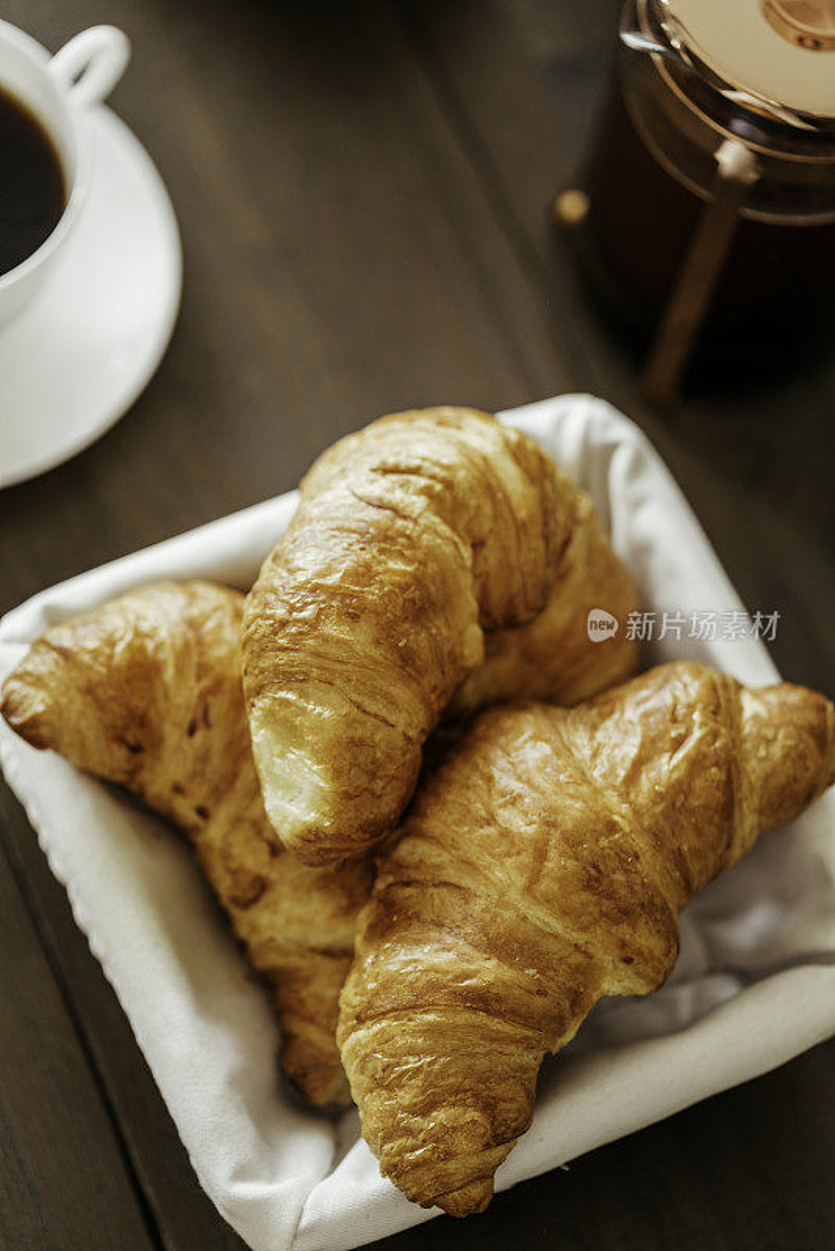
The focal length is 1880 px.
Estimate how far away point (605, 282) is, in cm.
68.0
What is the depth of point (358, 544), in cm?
51.7
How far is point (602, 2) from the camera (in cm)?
72.0
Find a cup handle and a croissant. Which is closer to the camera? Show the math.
Cup handle: pixel (91, 64), depth ≈ 60.4 cm
Croissant: pixel (415, 615), depth ≈ 51.9 cm
Compare the depths: 51.9 < 60.4
Closer: croissant
